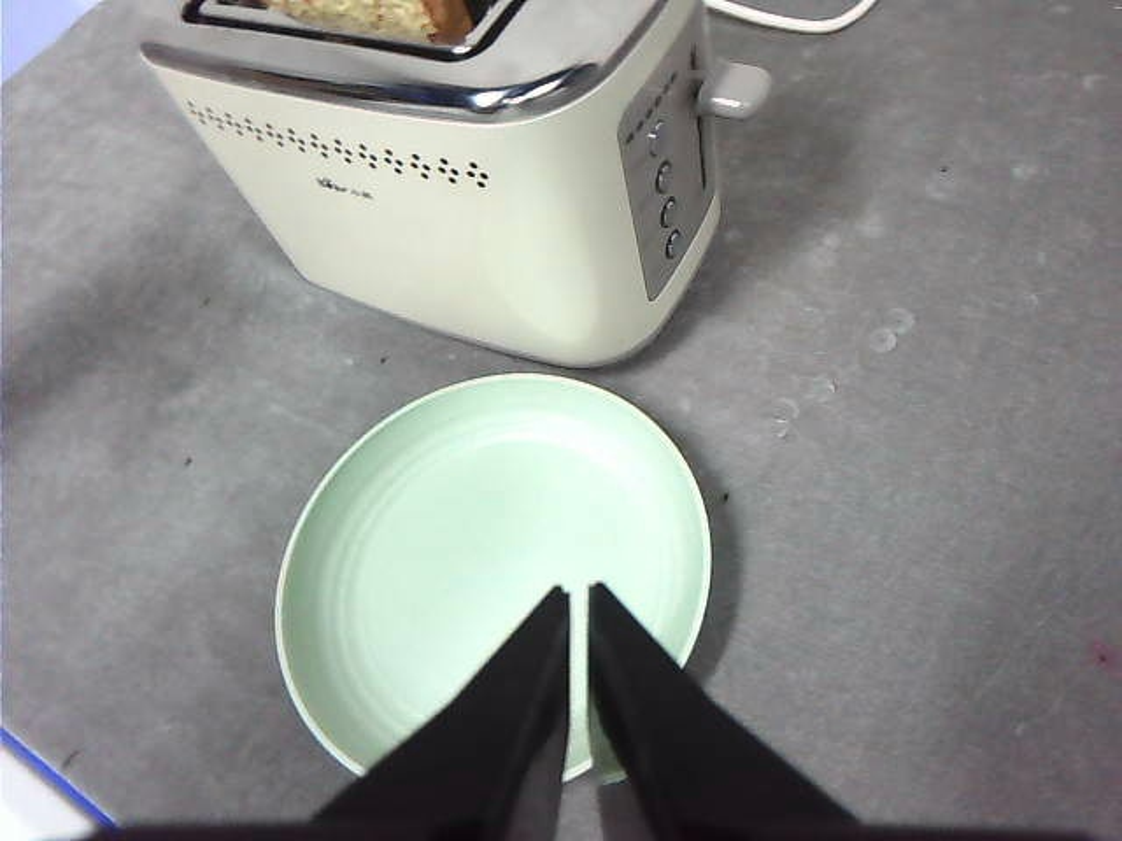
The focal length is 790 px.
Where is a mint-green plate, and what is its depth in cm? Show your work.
Location: (512, 486)
Endpoints: (282, 568), (706, 582)
Span in pixels = sqrt((706 - 282)^2 + (582 - 568)^2) = 424 px
Physical span: about 19.6 cm
Distance from the camera = focal length * physical span / span in pixels = 790 * 19.6 / 424 = 36.5 cm
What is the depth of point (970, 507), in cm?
35.0
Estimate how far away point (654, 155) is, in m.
0.332
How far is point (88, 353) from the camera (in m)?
0.513
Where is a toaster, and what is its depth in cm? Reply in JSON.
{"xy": [504, 188], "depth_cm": 30.8}
